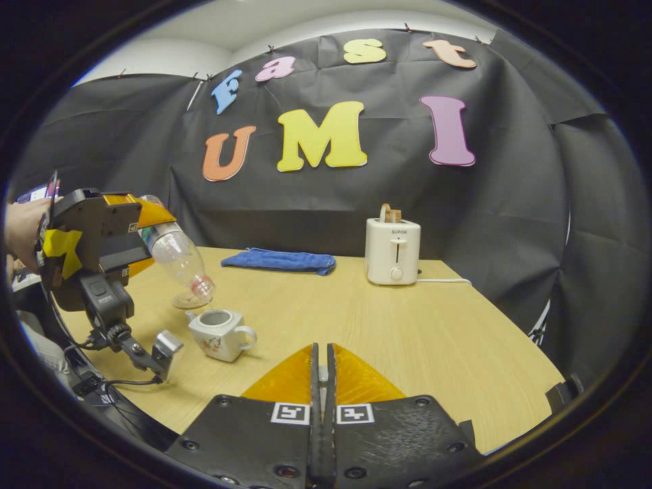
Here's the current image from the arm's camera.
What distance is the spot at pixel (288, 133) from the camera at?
77.4 cm
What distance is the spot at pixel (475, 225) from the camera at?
58.0 cm
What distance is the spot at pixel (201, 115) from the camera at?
91.2 cm
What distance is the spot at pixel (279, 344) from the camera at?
28.1 cm
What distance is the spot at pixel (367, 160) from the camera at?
68.1 cm
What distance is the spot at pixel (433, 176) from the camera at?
59.7 cm
